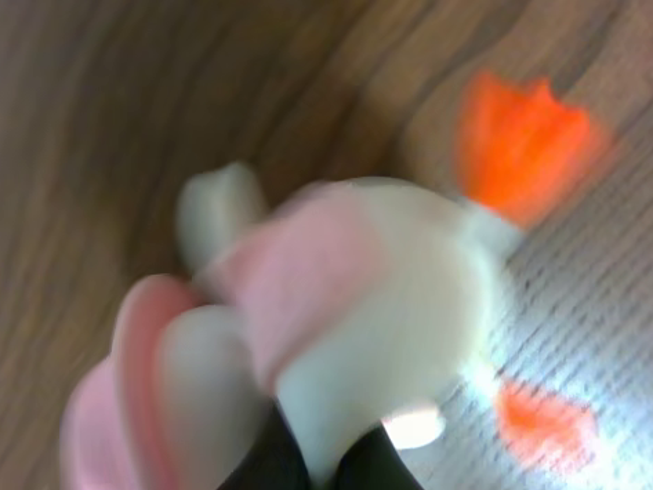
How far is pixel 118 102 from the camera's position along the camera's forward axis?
0.119m

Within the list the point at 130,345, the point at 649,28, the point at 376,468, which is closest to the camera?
the point at 376,468

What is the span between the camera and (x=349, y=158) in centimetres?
11.7

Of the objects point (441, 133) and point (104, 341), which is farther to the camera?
point (104, 341)

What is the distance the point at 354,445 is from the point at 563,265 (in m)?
0.082

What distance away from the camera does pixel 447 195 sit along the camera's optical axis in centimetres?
11.7

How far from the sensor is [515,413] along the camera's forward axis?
0.424ft

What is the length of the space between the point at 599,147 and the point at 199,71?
0.103m

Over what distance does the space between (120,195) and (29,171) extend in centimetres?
2.8

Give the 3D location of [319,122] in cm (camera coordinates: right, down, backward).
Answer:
(-0.2, -3.2, -11.5)

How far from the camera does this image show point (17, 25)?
11.7 cm

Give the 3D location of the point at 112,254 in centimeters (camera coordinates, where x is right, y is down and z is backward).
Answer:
(-6.2, 0.3, -12.9)

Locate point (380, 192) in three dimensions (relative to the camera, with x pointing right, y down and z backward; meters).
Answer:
(0.014, -0.013, -0.116)

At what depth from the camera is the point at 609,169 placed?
0.112 m

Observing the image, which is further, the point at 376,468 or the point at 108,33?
the point at 108,33

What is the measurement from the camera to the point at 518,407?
12.9 centimetres

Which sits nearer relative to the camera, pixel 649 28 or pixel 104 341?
pixel 649 28

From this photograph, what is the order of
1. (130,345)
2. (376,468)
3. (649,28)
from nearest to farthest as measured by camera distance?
(376,468)
(649,28)
(130,345)

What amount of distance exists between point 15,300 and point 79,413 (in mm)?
41

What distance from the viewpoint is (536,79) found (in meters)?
0.109

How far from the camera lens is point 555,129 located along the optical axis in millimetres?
111

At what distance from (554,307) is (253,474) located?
0.311ft

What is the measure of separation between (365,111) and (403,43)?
0.018 metres
